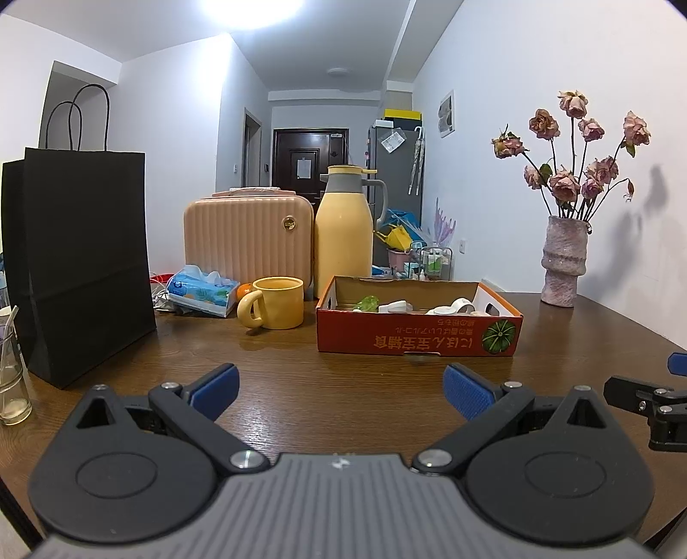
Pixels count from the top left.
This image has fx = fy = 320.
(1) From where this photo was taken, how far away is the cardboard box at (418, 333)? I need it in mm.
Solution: 465
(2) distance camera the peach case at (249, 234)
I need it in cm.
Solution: 68.5
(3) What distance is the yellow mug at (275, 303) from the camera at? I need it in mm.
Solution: 555
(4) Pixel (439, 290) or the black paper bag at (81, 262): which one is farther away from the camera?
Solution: pixel (439, 290)
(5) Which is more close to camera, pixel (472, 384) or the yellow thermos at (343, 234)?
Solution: pixel (472, 384)
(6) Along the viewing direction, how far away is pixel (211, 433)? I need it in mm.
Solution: 67
